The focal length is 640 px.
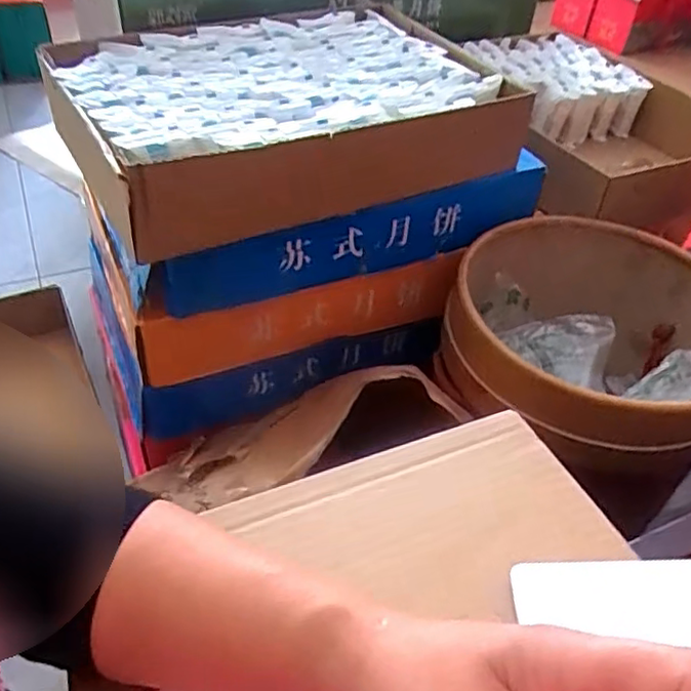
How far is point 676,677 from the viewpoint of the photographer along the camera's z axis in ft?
0.641

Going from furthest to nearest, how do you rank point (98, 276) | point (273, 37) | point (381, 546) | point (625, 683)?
point (98, 276) > point (273, 37) > point (381, 546) > point (625, 683)

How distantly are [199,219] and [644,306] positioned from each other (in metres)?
0.576

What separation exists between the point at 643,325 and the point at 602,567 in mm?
566

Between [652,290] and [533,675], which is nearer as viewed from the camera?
[533,675]

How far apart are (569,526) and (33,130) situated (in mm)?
1739

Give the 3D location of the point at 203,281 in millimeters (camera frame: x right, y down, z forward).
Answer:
(-140, -63, 626)

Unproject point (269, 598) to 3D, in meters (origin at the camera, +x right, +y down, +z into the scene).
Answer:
(-0.030, 0.100, 0.254)

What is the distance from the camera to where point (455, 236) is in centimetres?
78.7

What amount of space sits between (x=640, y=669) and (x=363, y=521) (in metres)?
0.193

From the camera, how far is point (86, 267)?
50.43 inches

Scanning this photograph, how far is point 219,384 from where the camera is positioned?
0.770 meters

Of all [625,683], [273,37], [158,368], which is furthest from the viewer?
[273,37]

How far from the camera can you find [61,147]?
1552 mm

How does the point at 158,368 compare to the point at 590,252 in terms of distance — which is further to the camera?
the point at 590,252

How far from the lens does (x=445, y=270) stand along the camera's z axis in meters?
0.800

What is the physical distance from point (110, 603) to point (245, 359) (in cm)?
47.8

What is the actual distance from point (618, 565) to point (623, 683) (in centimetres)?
15.4

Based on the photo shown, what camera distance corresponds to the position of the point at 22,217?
1517mm

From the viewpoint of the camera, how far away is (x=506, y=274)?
80.5 centimetres

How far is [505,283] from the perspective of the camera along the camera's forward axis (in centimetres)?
80.8

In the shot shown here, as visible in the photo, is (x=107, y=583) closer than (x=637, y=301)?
Yes

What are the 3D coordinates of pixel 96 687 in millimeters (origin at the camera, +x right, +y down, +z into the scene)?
(-114, 157, 295)
